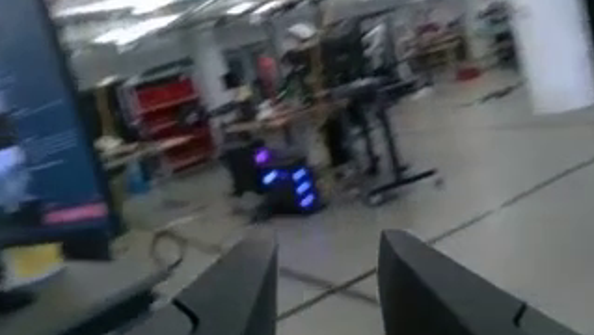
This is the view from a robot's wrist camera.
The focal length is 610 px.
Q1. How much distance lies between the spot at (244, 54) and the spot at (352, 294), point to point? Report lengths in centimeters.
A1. 371.7 centimeters.

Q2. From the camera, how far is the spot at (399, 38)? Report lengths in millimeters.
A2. 6549 millimeters.

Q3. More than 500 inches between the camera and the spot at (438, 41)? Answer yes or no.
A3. No.

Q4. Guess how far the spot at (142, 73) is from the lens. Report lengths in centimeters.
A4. 622.2 centimeters.

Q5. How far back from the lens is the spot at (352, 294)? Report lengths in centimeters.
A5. 334.0 centimeters.

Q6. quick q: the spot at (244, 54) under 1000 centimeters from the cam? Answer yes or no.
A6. Yes.

